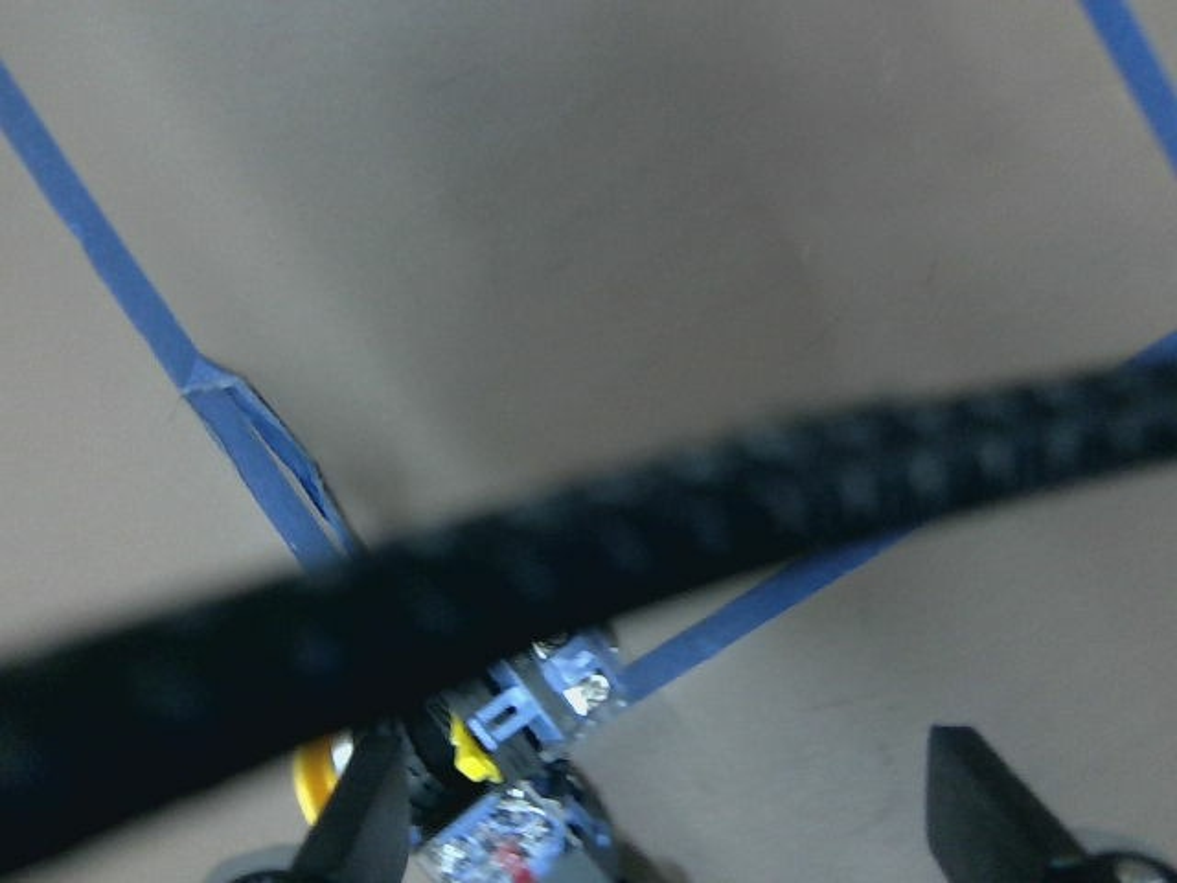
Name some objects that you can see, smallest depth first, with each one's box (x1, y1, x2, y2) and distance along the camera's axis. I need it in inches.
1. blue tape strip: [0, 63, 359, 567]; 8.8 in
2. blue tape strip: [622, 532, 910, 703]; 9.0 in

